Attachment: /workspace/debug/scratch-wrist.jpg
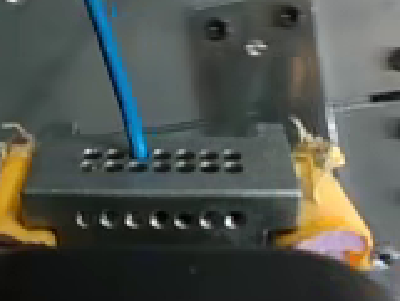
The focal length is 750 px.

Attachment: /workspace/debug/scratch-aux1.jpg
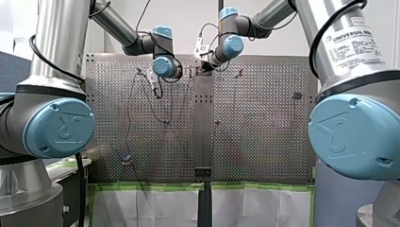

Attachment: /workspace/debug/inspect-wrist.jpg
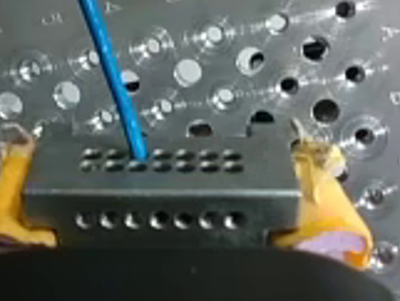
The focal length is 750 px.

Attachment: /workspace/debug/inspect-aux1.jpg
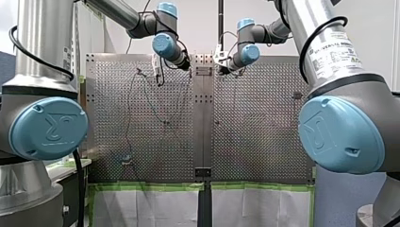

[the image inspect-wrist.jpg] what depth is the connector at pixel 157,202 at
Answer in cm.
Around 11.2 centimeters
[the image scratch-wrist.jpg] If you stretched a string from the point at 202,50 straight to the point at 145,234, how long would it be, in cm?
Around 23.8 centimeters
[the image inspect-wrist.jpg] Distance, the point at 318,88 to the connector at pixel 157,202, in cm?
Around 14.0 centimeters
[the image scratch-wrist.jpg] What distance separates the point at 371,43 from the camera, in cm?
Around 33.6 centimeters
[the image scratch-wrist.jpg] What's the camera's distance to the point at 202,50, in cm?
Around 34.4 centimeters
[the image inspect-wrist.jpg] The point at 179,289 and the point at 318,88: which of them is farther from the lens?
The point at 318,88
